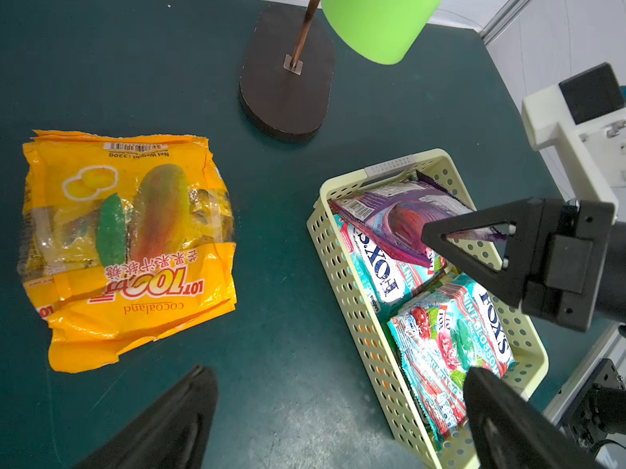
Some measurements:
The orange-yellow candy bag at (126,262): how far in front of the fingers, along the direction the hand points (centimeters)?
12.2 centimetres.

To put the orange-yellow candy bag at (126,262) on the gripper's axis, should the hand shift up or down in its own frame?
Down.

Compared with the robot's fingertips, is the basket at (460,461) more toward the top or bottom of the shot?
Bottom.

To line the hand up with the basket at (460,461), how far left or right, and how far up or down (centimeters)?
Right: 11.4 centimetres, down: 21.0 centimetres.

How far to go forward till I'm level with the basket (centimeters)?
7.1 centimetres.

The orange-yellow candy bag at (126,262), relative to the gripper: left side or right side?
Left.

